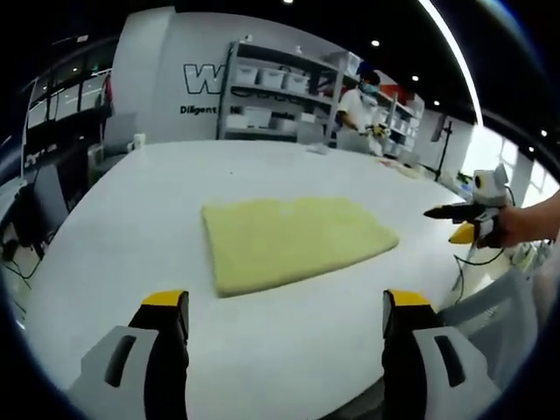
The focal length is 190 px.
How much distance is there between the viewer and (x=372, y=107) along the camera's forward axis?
1461 mm

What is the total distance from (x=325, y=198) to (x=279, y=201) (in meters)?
0.137

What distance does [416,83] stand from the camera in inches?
122.95

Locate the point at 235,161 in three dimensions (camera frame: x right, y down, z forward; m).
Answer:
(-0.181, -0.182, 0.676)

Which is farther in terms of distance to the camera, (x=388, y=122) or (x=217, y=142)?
(x=388, y=122)

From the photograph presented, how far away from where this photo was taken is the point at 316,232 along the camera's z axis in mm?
351

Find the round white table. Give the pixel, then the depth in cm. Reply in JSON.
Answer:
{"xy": [131, 219], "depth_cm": 27.9}

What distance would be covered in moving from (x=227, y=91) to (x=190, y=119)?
836mm

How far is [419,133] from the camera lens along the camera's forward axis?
3.850 metres

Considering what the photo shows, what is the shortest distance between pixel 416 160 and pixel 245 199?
10.696 ft

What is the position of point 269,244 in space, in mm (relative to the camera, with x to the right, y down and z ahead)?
(-24, 58, 301)

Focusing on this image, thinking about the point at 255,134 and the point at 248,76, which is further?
the point at 255,134

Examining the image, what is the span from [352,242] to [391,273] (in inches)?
3.90

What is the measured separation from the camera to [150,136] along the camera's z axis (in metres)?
1.890

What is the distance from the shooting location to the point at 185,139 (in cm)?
228.4

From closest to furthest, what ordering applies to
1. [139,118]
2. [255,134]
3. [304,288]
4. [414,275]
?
[304,288], [414,275], [139,118], [255,134]

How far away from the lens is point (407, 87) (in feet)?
10.652

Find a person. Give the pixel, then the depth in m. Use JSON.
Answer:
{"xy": [359, 105], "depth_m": 1.439}

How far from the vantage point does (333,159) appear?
1.011 m

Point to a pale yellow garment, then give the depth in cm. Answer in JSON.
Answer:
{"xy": [293, 241], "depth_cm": 31.8}
